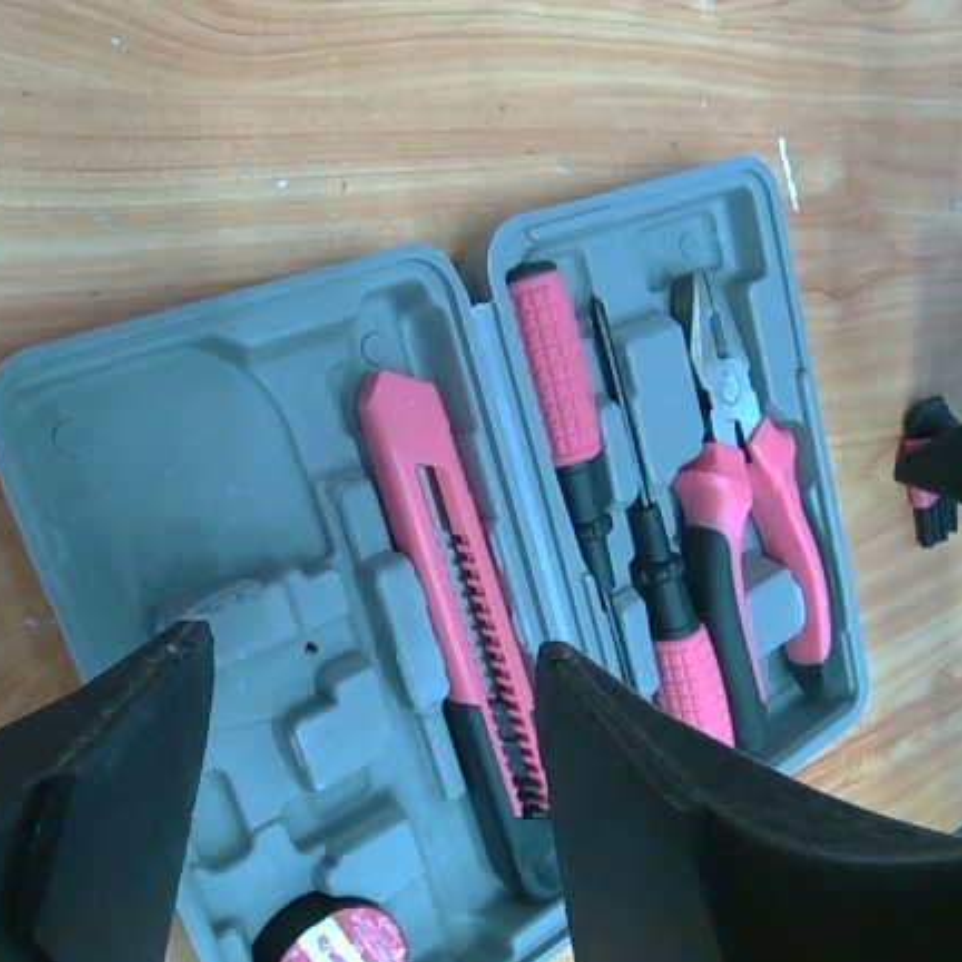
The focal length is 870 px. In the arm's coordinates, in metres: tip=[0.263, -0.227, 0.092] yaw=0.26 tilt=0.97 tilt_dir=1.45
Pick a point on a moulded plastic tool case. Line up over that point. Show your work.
Moulded plastic tool case: pixel (179, 450)
Going straight down, the gripper lands at: (247, 617)
Error right in the image ≈ -0.013 m
Error up in the image ≈ 0.039 m
Image right, in the arm's axes = (cos(yaw), sin(yaw)) = (cos(0.26), sin(0.26)) = (0.966, 0.257)
Image up, in the arm's axes = (-sin(yaw), cos(yaw)) = (-0.257, 0.966)
Move = error right × image right + error up × image up = -0.013 × (0.966, 0.257) + 0.039 × (-0.257, 0.966) = (-0.023, 0.034) m
New position = tip + move = (0.263, -0.227) + (-0.023, 0.034) = (0.240, -0.193) m
Length of the move = √((-0.023)² + 0.034²) = 0.041 m
Lined up already (within 0.02 m)? 0.041 ≥ 0.02, so no
